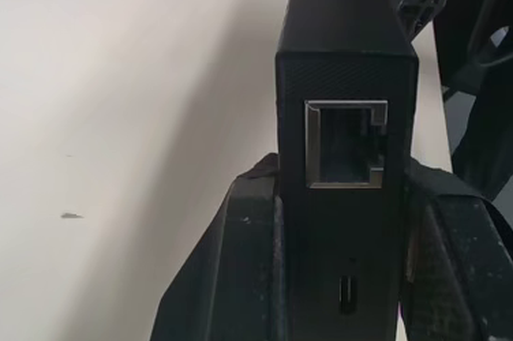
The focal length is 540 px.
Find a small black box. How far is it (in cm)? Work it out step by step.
Location: (345, 156)
Edges: (281, 168), (404, 168)
Apparent size = 404 − 281 = 123 px
Actual size ≈ 1.8 cm
Depth = focal length × actual size ÷ apparent size = 540 × 1.8 ÷ 123 = 7.9 cm
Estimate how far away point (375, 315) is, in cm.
8.9
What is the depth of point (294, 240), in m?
0.084
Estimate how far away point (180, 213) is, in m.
0.221
